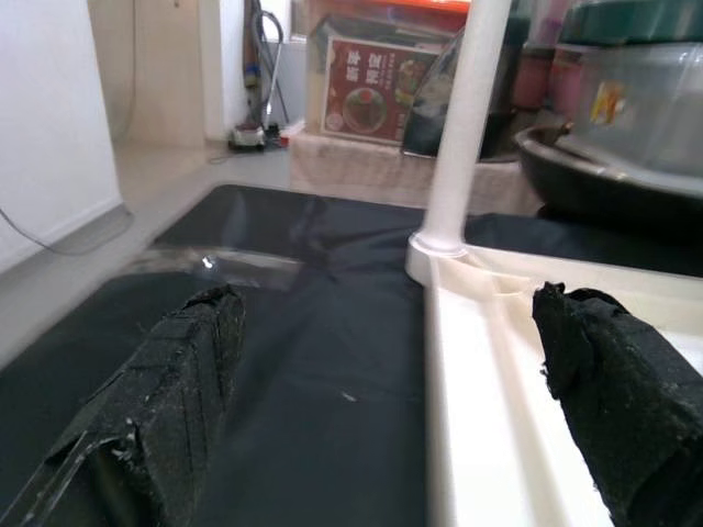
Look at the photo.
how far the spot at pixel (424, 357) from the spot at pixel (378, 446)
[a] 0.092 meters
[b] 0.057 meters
a
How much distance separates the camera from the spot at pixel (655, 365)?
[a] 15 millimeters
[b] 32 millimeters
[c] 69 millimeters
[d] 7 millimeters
c
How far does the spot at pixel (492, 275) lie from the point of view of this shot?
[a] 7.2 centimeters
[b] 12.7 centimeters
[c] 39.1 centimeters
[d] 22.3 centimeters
c
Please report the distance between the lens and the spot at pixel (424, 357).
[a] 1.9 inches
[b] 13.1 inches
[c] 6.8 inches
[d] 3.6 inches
b
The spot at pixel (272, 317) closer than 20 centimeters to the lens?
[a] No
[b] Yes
a
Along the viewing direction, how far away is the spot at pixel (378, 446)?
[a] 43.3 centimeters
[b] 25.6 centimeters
b
